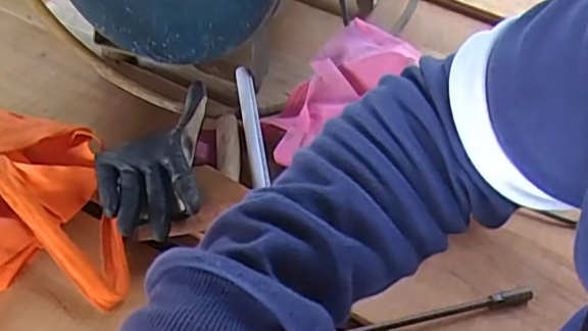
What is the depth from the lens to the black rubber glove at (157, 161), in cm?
65.6
